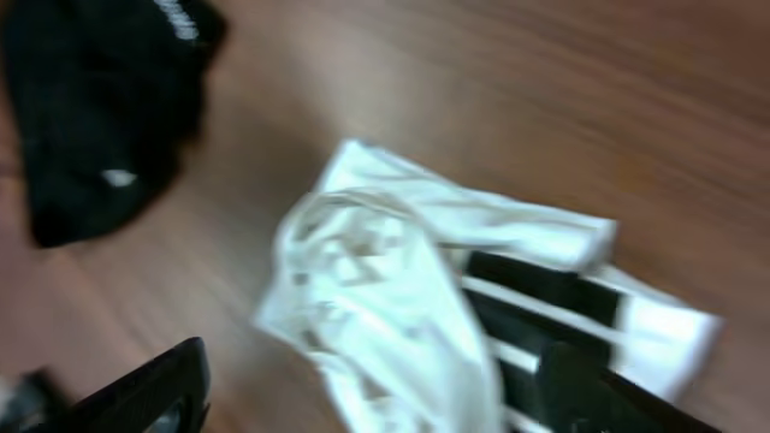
<question>From the fingertips, how would one move along the gripper's axes to arrive at the black garment located at (108,58)? Reply in plain English.</question>
<answer>Estimate: 25.2cm left, 5.5cm up and 30.9cm forward.</answer>
<question>what's the forward distance to the white fabric located at (365,304) from the fingertips along the tool axis
Reply in plain English.</question>
<answer>Close to 12.7cm.</answer>
<question>how much to nudge the hand left or right for the white fabric located at (365,304)
Reply in plain English.</question>
<answer>Best guess: 1.1cm left.</answer>
